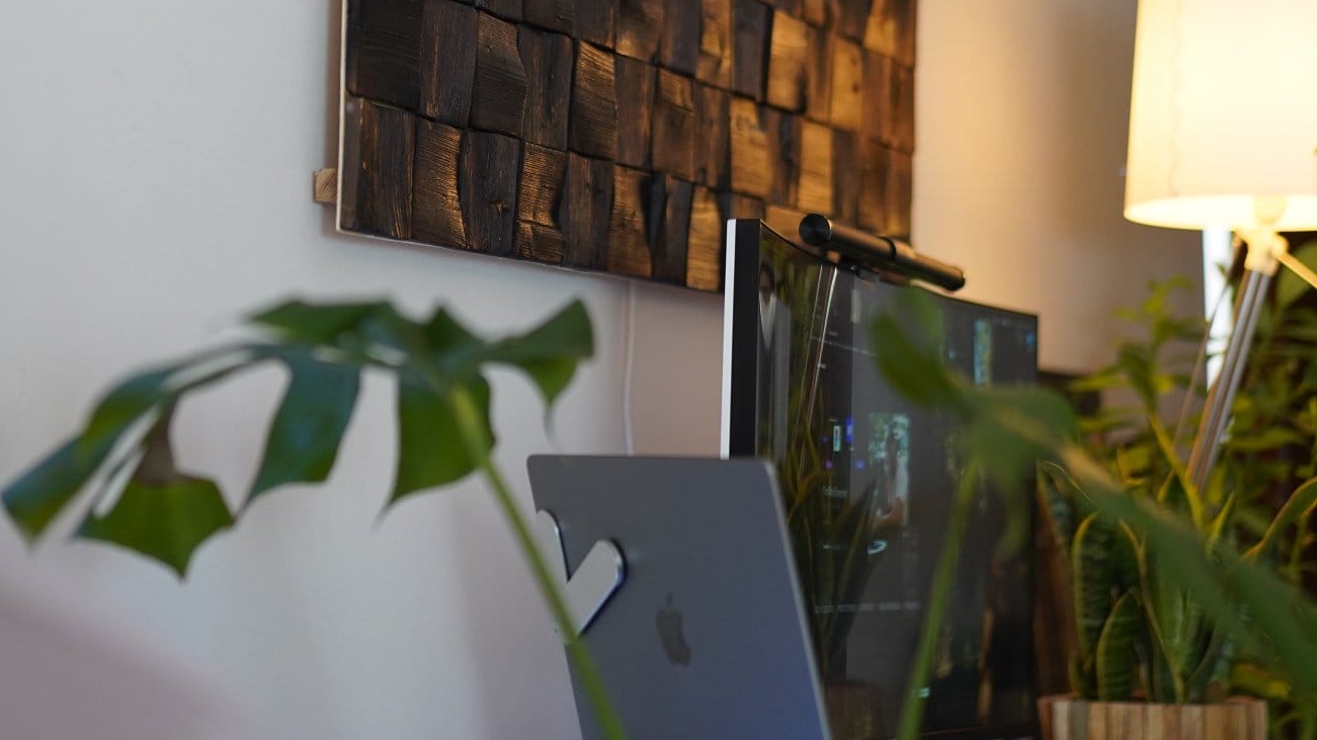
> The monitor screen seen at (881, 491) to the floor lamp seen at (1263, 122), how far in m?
0.81 meters
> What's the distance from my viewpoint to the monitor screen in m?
2.53 meters
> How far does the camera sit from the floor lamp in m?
3.15 meters
